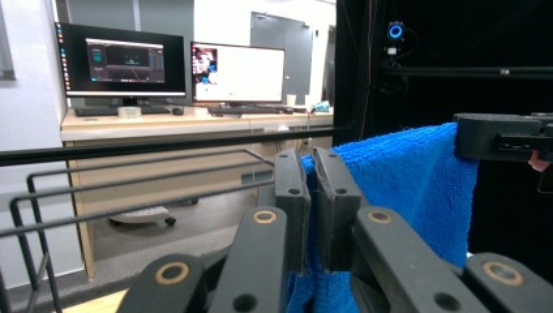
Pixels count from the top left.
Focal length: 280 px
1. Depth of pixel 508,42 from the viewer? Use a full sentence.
Pixel 508,42 is at a depth of 109 centimeters.
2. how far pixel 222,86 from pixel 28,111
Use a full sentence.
Going straight from pixel 222,86 to pixel 28,111 covers 97 centimeters.
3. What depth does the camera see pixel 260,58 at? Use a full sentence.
From where the picture was taken, pixel 260,58 is about 181 centimeters away.
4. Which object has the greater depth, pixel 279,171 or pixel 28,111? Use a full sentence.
Seen from the camera, of pixel 279,171 and pixel 28,111 the further one is pixel 28,111.
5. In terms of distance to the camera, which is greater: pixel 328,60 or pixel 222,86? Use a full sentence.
Between pixel 328,60 and pixel 222,86, the one lying at greater depth is pixel 328,60.
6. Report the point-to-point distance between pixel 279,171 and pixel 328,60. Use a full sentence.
From pixel 279,171 to pixel 328,60 it is 574 centimeters.
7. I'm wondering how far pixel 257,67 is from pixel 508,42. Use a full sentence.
The straight-line distance between pixel 508,42 and pixel 257,67 is 126 centimeters.
